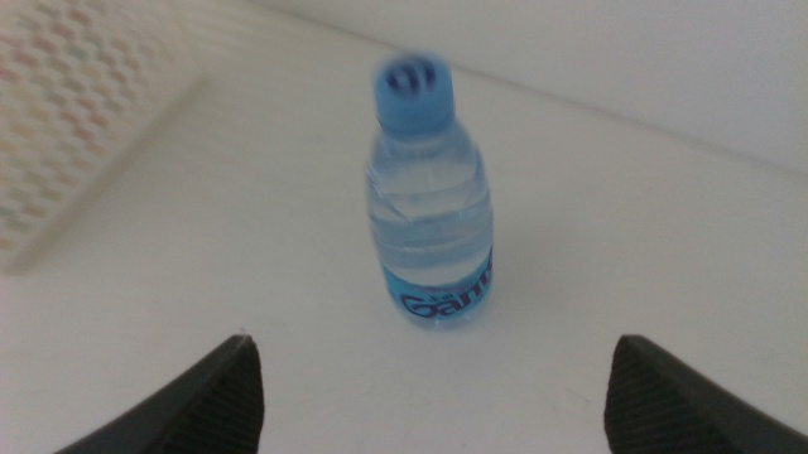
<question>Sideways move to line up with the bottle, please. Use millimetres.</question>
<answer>Right 7 mm</answer>
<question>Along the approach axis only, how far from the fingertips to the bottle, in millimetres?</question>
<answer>About 153 mm</answer>
